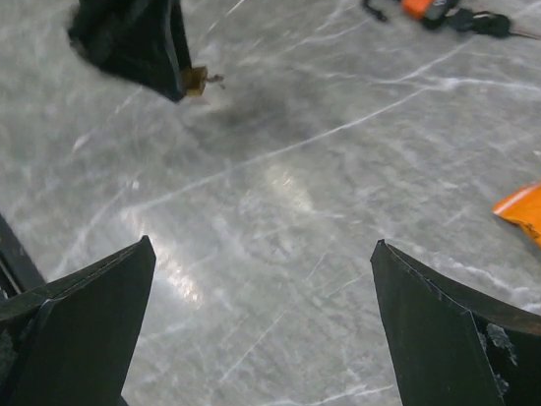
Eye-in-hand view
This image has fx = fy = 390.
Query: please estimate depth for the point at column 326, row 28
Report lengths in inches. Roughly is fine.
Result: 16 in
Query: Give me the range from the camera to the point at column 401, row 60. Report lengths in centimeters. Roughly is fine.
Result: 39 cm
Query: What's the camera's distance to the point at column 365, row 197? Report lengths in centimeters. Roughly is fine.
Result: 36 cm
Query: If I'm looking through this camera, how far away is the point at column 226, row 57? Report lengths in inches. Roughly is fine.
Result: 17 in
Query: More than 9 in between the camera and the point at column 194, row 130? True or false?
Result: True
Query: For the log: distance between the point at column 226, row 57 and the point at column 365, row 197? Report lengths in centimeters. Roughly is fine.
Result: 21 cm
